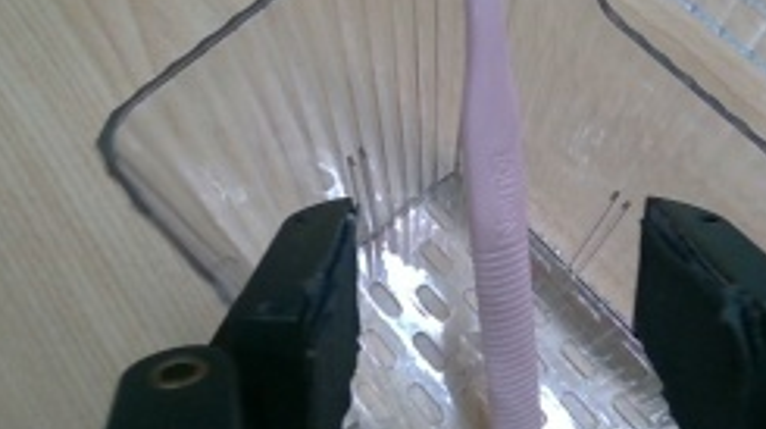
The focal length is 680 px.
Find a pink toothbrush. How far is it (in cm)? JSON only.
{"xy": [498, 261], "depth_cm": 13.7}
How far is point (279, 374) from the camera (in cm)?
7.2
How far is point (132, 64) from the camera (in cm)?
23.2
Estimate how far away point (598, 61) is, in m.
0.139
